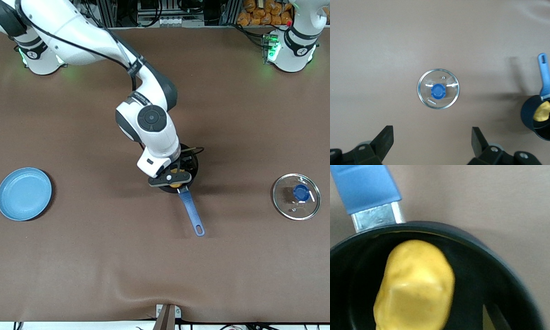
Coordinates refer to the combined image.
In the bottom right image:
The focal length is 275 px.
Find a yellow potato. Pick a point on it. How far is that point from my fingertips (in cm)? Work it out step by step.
Where the fingertips would meet: at (402, 309), depth ~ 16.4 cm
Yellow potato: at (414, 295), depth ~ 18.0 cm
Forward = object depth - fingertip depth = 18.0 - 16.4 = 1.6 cm
Right of the fingertips ~ 0.7 cm
Down from the fingertips ~ -0.3 cm
Straight-line distance = sqrt(forward**2 + right**2 + down**2) = sqrt(1.6**2 + 0.7**2 + (-0.3)**2) = 1.8 cm
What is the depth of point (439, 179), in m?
0.25
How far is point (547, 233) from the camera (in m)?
0.23
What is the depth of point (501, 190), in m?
0.24
